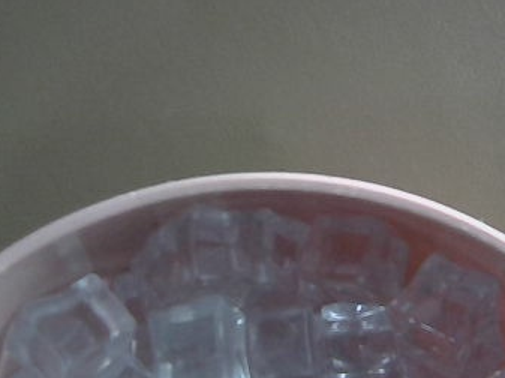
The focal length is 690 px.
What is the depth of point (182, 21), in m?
0.244
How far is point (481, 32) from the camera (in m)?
0.244
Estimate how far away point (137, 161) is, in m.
0.246
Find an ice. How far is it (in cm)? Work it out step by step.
Pixel: (197, 336)
Opposite edges: (153, 352), (244, 345)
Size in pixels = sqrt((244 - 153)^2 + (352 - 345)^2) = 91 px
Physical size: about 2.4 cm
Distance from the camera = focal length * physical size / size in pixels = 690 * 2.4 / 91 = 18.2 cm
